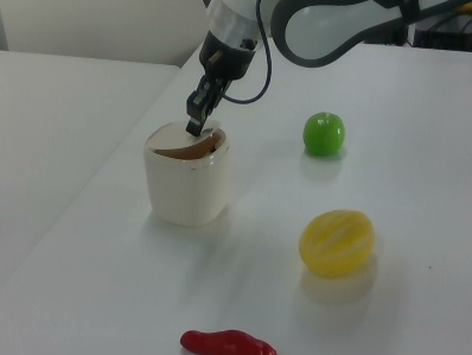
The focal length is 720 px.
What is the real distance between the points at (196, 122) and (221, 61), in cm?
13.0
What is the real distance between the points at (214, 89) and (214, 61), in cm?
4.6
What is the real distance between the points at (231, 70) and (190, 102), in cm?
7.6
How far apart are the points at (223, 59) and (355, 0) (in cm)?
22.9
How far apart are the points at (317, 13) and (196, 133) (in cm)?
33.8
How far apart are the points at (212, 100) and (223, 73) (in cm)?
6.1
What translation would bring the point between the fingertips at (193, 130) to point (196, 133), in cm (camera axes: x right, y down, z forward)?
0.3, 0.7, -0.9
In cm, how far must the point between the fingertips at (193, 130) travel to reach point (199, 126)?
2.1
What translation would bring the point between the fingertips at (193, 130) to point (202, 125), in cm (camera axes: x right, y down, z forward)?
1.2, -0.5, -2.0
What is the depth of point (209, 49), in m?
1.026
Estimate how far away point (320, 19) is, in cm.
85.2
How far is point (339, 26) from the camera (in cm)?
85.5
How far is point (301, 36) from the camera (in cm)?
86.6
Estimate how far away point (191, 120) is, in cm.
112.8
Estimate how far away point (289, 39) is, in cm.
87.7
